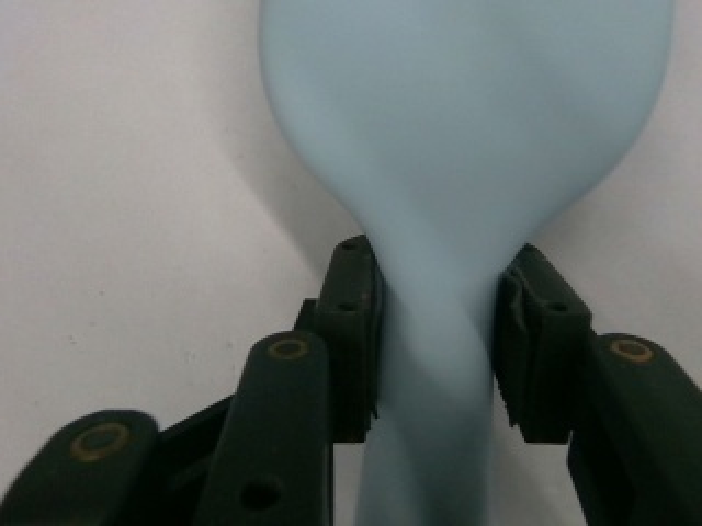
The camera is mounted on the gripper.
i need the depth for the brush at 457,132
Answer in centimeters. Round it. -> Approximately 7 centimeters.
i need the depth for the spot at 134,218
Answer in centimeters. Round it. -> Approximately 12 centimeters.
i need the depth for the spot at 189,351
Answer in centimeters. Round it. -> Approximately 12 centimeters.
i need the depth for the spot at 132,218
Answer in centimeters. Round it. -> Approximately 12 centimeters.
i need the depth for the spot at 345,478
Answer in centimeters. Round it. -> Approximately 10 centimeters.
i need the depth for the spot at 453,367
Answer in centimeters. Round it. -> Approximately 8 centimeters.
